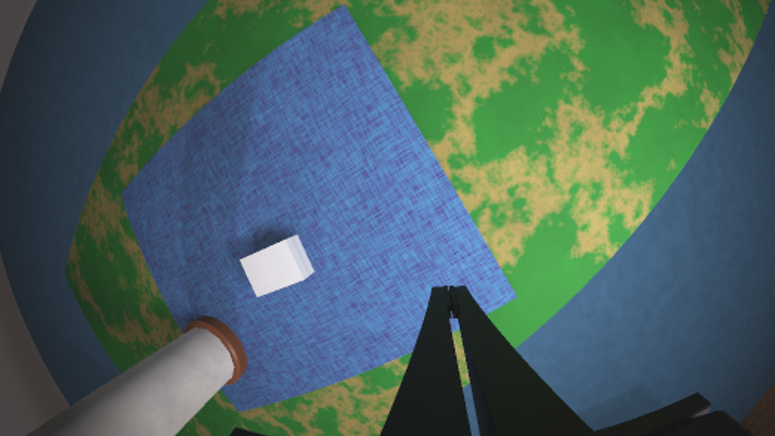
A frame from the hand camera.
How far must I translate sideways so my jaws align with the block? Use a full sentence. The left/right displacement of the block relative to the tool tip is 15.0 cm left.
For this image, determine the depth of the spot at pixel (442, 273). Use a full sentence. The spot at pixel (442, 273) appears at a camera distance of 29.0 cm.
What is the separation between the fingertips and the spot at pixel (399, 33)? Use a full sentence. The gap from the gripper tips to the spot at pixel (399, 33) is around 24.3 cm.
